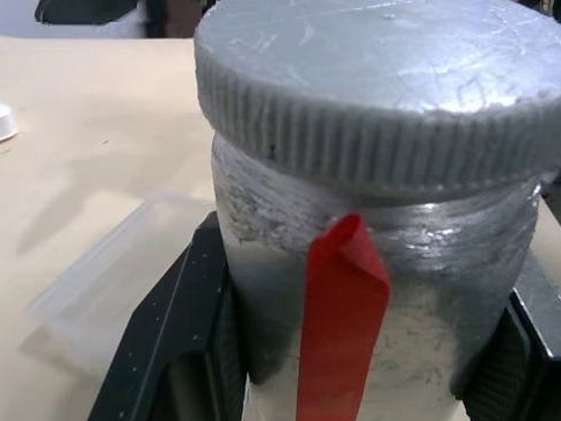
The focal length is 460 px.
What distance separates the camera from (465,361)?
0.213 feet

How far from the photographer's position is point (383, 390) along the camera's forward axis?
6.5 cm

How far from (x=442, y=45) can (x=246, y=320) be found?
0.155 ft

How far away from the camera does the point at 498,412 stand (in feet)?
0.215

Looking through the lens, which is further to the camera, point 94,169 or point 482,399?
point 94,169

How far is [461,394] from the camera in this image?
0.242 ft

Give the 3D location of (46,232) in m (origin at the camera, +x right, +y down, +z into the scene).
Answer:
(-0.161, 0.015, 0.327)

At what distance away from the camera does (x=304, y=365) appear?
63 millimetres

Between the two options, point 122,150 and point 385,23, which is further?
point 122,150

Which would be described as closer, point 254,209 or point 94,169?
point 254,209

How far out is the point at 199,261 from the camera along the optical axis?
0.071 meters

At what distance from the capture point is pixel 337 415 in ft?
0.224

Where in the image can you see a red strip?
[343, 336]

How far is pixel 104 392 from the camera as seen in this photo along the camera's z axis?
5.9 centimetres

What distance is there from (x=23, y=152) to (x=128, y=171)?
0.369ft

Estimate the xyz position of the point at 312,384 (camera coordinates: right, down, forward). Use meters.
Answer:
(0.005, 0.024, 0.064)
